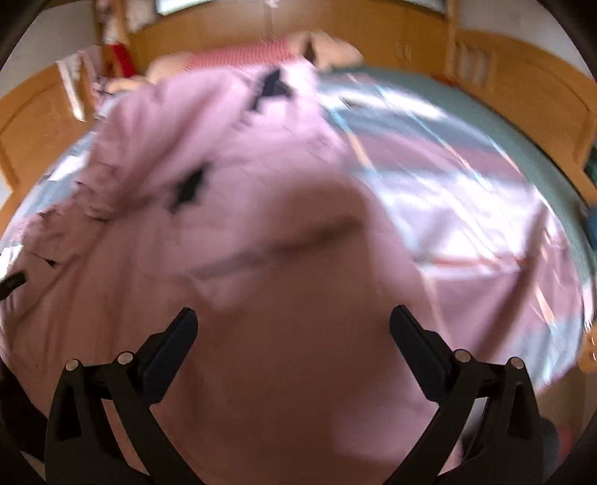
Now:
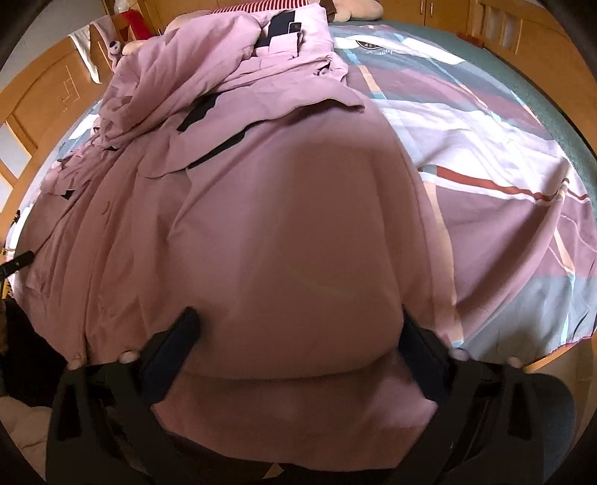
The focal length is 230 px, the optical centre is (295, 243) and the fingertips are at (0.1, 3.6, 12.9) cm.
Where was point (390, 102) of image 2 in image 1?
[382, 180]
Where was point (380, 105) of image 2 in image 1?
[374, 187]
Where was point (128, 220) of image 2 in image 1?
[127, 317]
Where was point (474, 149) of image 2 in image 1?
[463, 227]
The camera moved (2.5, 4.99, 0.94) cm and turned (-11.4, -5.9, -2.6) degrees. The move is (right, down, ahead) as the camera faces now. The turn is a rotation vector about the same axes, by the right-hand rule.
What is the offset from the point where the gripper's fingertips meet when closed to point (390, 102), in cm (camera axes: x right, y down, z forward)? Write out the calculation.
In image 1: (382, 180)
Lens distortion: too large to triangulate
Depth by eye ≈ 22.9 cm
Right of the camera ≈ 11.8 cm
Down from the camera ≈ -17.6 cm
From the fingertips = (right, down, depth) − fingertips = (11.8, -17.6, 22.9) − (0.1, 3.6, 12.9) = (11.7, -21.2, 10.0) cm
Between the fingers? no
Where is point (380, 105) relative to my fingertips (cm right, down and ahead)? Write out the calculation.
In image 1: (374, 187)
Lens distortion: too large to triangulate
Depth by eye ≈ 22.6 cm
Right of the camera ≈ 10.1 cm
Down from the camera ≈ -16.6 cm
From the fingertips = (right, down, depth) − fingertips = (10.1, -16.6, 22.6) − (0.1, 3.6, 12.9) = (10.0, -20.2, 9.7) cm
Between the fingers? no
